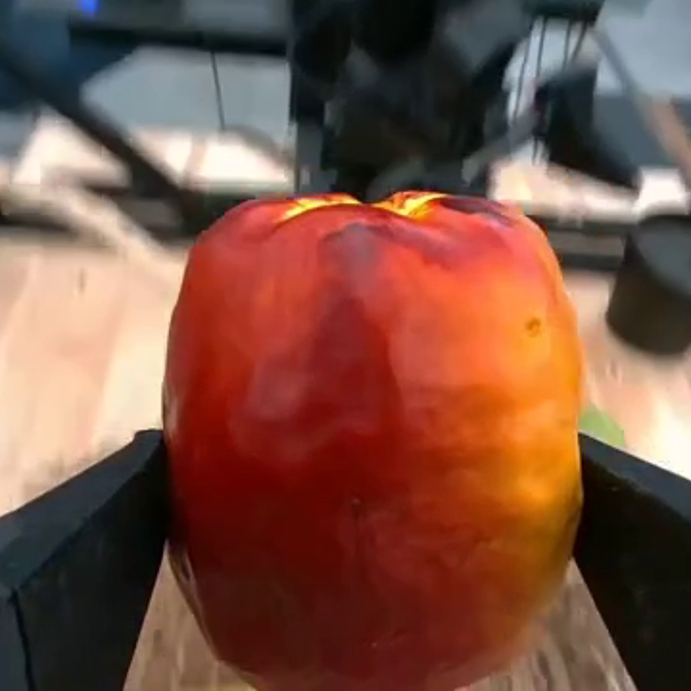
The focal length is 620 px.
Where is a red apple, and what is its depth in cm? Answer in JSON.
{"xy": [371, 415], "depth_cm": 7.5}
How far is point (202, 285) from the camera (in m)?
0.09
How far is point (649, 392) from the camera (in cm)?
54.2
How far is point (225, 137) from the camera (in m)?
0.71
